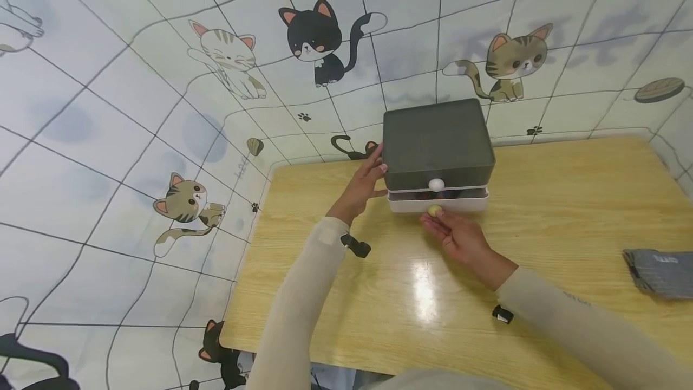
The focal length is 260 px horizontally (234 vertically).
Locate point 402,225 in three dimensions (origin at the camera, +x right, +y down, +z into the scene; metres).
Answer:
(0.152, 0.082, 0.650)

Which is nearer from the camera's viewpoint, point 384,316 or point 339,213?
point 339,213

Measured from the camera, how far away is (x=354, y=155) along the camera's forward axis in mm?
816

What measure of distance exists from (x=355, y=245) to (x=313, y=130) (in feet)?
1.271

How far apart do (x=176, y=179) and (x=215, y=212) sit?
128 mm

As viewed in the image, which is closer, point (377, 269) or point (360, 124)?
point (377, 269)

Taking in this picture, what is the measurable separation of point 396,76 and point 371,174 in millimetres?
261

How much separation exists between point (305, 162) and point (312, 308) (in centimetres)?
56.9

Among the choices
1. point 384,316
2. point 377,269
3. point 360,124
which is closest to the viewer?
point 384,316

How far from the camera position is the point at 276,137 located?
759 millimetres

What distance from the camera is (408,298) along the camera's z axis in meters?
0.563

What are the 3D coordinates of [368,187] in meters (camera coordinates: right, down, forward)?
(0.050, -0.018, 0.483)

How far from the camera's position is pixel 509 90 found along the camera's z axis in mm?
570

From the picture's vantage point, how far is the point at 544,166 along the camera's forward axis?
0.640 meters

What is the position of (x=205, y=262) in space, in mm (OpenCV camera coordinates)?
(-317, 171, 595)

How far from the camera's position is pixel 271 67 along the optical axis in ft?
1.747

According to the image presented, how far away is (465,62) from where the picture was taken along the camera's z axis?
532mm

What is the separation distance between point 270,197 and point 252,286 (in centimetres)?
29.4

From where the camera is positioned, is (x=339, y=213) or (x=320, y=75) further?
(x=320, y=75)

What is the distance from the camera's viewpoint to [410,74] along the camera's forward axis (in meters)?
0.552

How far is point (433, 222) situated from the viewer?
0.535 metres

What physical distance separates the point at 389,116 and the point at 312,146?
28.5cm

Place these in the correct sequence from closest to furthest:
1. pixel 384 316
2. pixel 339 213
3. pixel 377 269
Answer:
pixel 339 213, pixel 384 316, pixel 377 269
